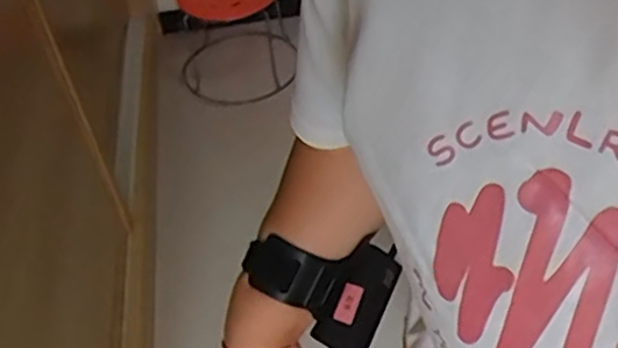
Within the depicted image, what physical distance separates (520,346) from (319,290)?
0.24m

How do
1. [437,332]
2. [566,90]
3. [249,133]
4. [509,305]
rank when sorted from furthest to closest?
[249,133] > [437,332] > [509,305] > [566,90]

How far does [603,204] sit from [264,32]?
185.8 centimetres

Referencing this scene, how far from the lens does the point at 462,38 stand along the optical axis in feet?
0.69

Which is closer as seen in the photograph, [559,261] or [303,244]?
[559,261]

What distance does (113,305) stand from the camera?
1423 millimetres

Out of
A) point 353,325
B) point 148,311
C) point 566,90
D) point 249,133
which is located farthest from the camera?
point 249,133

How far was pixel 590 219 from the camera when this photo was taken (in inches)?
8.21

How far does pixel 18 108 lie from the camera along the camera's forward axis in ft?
4.43

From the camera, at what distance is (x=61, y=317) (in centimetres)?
128.5

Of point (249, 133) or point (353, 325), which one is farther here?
point (249, 133)

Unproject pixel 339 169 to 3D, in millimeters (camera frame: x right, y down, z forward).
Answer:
(20, -3, 462)

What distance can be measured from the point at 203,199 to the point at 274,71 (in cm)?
46.6

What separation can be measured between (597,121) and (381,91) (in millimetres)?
67

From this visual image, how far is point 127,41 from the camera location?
1.82 m

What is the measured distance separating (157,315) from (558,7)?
145.6 centimetres

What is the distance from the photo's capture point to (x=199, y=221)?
1742 mm

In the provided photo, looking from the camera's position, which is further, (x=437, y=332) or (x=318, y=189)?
(x=318, y=189)

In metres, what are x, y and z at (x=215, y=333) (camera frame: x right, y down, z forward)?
(-0.217, 0.373, 1.679)

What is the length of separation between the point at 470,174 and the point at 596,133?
1.56 inches

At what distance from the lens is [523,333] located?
22.7cm

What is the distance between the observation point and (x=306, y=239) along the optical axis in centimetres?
46.1

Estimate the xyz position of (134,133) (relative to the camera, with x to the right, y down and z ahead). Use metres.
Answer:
(-0.424, -0.100, 1.755)
